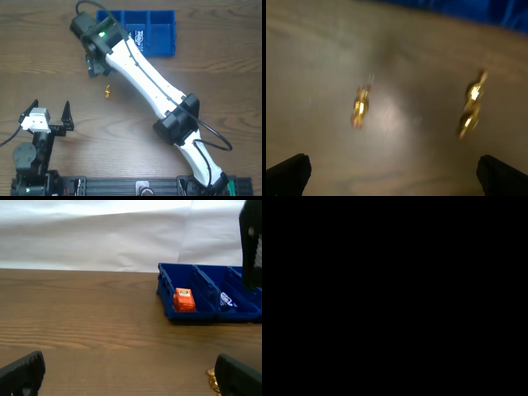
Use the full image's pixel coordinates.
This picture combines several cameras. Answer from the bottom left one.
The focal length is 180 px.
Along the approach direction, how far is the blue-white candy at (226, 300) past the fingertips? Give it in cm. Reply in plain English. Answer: I'd say 32.0 cm.
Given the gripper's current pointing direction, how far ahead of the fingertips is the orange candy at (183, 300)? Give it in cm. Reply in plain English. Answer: 28.6 cm more.
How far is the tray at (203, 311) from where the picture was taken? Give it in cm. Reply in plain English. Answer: Approximately 40.4 cm.
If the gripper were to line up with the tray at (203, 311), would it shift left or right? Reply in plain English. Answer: It's right for the tray at (203, 311).
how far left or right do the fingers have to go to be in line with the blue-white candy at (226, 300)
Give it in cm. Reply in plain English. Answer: Probably 22.1 cm right.
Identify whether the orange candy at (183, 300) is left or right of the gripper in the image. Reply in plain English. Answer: right
